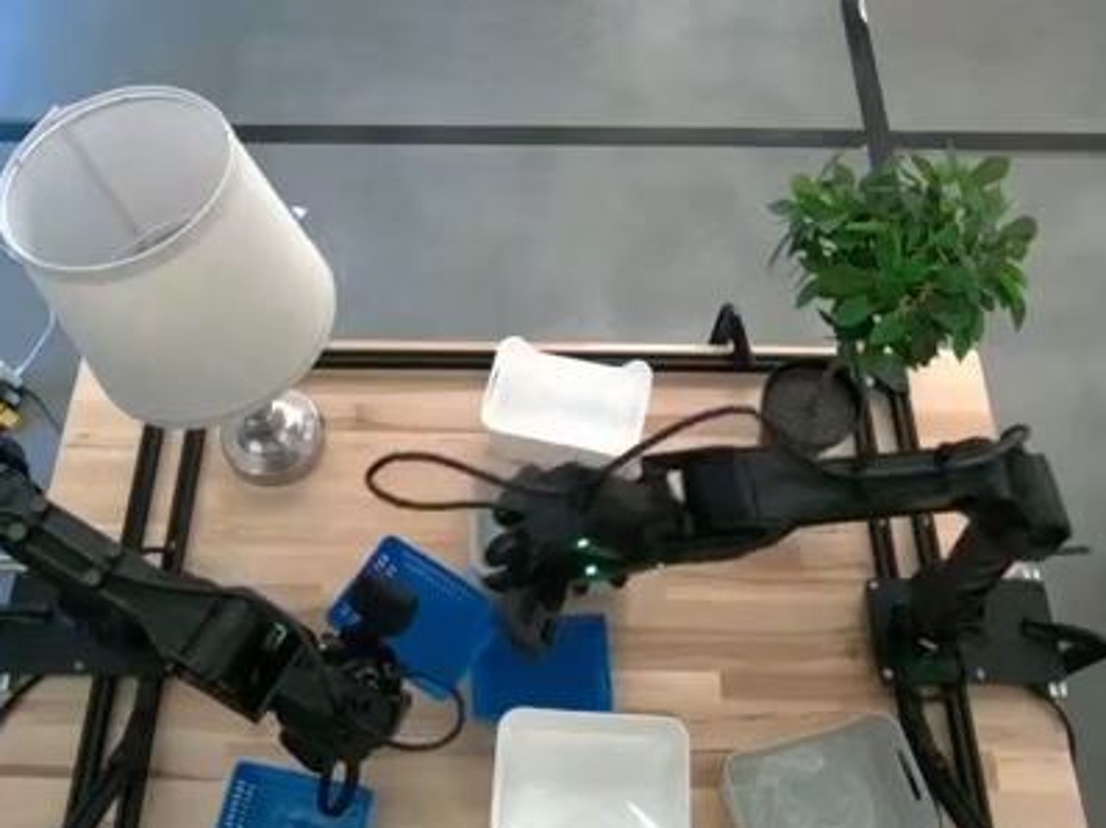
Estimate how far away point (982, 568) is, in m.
0.775
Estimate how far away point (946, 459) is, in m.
0.632
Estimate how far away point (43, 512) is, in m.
0.638
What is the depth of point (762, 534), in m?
0.635
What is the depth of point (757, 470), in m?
0.628
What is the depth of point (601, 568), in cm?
69.6
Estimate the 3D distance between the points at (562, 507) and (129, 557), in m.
0.318
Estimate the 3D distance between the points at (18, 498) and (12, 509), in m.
0.009
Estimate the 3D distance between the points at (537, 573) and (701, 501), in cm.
16.3
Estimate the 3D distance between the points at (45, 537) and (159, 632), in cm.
10.6
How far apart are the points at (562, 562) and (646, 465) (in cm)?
11.7
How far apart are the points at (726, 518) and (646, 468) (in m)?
0.071
